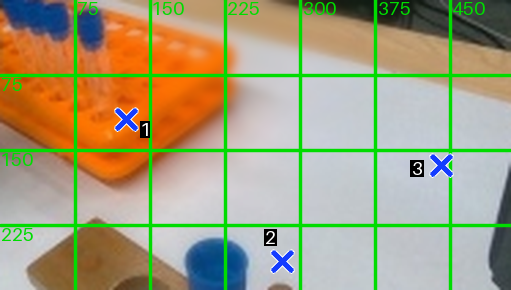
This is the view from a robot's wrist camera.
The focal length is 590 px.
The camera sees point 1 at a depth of 35 centimetres.
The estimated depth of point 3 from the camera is 37 centimetres.
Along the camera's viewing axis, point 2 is 32 centimetres out.
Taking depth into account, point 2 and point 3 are 12 centimetres apart.
